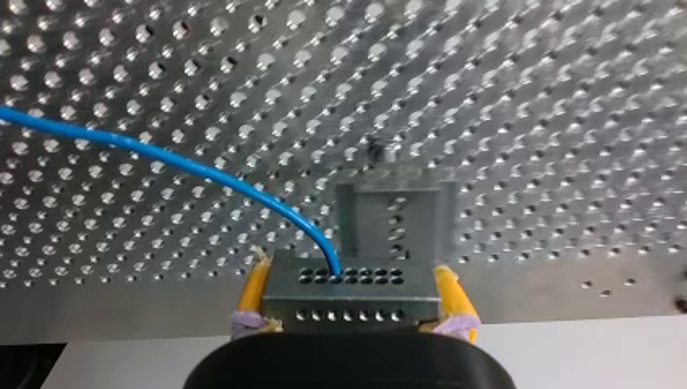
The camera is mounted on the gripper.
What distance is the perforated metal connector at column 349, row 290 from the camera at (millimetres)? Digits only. 114
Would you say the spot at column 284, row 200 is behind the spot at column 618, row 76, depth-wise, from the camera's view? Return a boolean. True
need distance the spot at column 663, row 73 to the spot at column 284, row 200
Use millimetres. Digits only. 227
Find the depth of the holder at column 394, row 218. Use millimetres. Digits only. 180
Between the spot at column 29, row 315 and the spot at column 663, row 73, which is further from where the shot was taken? spot at column 29, row 315
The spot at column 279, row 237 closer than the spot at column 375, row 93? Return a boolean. False
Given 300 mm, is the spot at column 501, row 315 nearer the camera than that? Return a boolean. False
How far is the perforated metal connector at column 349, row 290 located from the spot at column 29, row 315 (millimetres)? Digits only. 374
